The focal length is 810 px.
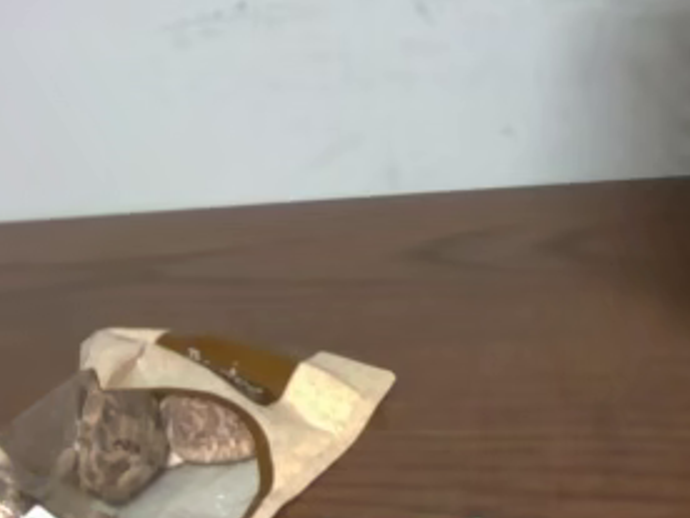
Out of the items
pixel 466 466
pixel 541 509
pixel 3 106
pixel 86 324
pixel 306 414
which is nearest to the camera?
pixel 541 509

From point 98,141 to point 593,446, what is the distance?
1.475 ft

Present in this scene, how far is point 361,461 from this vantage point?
14.38 inches

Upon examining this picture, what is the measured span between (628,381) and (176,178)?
15.52 inches

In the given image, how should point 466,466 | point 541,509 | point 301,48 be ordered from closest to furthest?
point 541,509 < point 466,466 < point 301,48

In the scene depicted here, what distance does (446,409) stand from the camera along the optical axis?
0.389 metres

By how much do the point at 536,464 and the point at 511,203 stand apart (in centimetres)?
28.2

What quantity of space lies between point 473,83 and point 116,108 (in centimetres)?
26.2

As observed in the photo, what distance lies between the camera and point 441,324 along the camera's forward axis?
0.458 meters

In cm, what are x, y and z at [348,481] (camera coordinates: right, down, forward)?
(0.2, 9.8, 35.4)

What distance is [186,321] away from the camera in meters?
0.502

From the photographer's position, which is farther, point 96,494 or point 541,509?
point 96,494

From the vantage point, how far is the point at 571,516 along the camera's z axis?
31.4cm

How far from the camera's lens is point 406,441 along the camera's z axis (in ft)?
1.223

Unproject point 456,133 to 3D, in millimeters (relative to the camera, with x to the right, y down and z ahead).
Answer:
(84, -92, 605)

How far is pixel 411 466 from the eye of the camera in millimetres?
356

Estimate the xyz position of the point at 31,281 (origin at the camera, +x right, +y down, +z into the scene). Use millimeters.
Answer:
(-209, 17, 582)

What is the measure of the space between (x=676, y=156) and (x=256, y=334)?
341mm

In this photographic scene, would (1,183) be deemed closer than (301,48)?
No

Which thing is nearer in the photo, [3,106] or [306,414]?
[306,414]

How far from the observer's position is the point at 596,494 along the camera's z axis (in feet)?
1.060

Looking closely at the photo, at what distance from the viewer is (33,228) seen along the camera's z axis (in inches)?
26.13

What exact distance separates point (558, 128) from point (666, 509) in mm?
346
